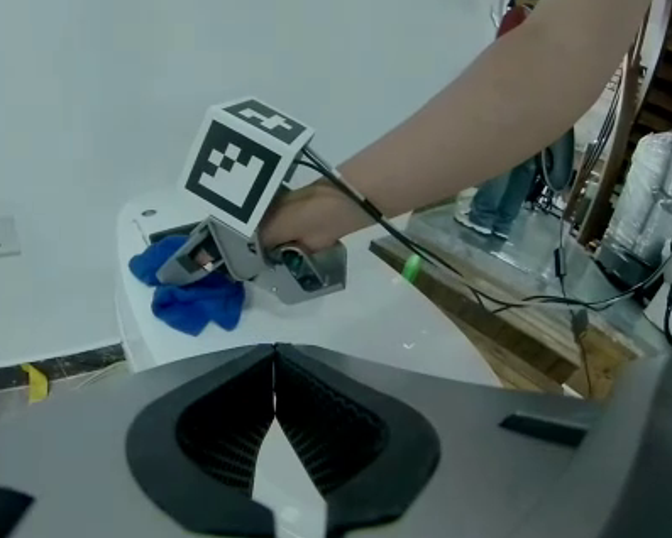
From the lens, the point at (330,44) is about 53.9 centimetres away.
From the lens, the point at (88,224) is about 35.3 centimetres away.
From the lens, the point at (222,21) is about 32.5 centimetres away.
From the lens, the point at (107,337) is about 50.5 centimetres away.
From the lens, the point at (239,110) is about 13.7 centimetres away.
